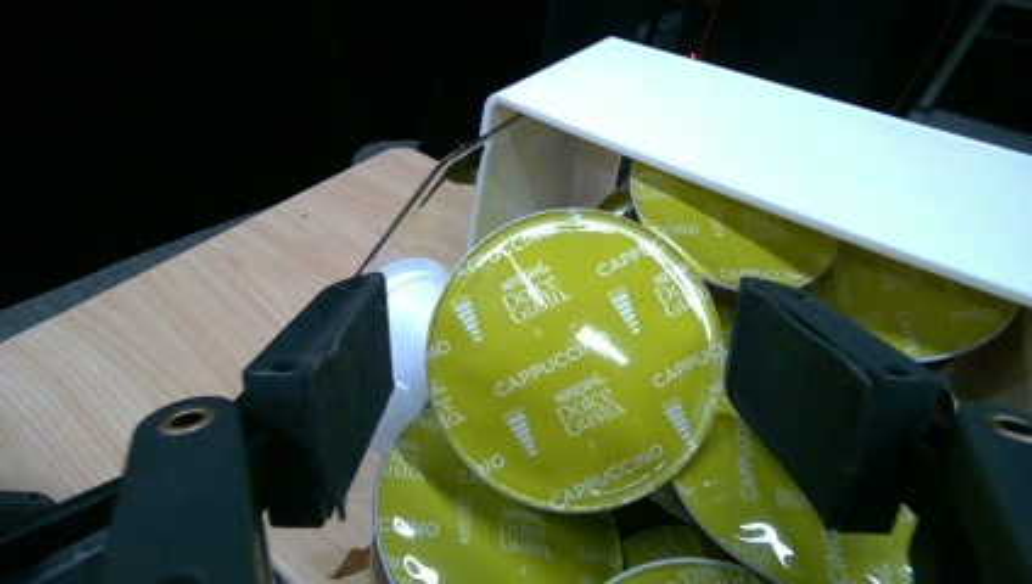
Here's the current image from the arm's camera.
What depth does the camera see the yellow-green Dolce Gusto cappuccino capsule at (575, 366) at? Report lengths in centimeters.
9.3 centimeters
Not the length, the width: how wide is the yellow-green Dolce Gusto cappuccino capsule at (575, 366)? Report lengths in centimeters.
4.9 centimeters
